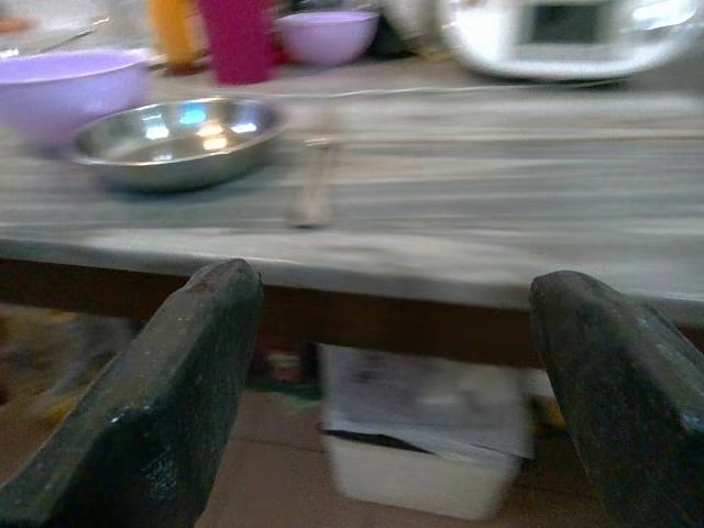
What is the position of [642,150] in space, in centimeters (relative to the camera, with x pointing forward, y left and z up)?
(33.7, -22.1, 8.2)

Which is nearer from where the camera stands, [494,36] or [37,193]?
[37,193]

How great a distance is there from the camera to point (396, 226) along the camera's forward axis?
25.8 centimetres

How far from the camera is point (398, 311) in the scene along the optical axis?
0.746 ft

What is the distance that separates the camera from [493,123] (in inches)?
15.86

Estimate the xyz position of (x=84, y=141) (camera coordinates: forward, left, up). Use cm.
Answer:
(32.2, 19.6, 8.5)

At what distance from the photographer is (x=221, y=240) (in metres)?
0.25

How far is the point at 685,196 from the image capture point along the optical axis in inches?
10.74

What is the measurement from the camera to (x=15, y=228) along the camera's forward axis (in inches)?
10.89

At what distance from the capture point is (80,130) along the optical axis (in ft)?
1.09

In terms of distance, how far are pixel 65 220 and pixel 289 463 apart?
76.9cm

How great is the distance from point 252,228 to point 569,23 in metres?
0.44

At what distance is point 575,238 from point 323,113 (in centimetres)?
28.8

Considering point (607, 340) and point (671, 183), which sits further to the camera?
point (671, 183)

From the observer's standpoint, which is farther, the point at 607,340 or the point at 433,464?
the point at 433,464

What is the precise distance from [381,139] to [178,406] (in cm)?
34.4

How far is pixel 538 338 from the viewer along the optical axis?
3.92 inches
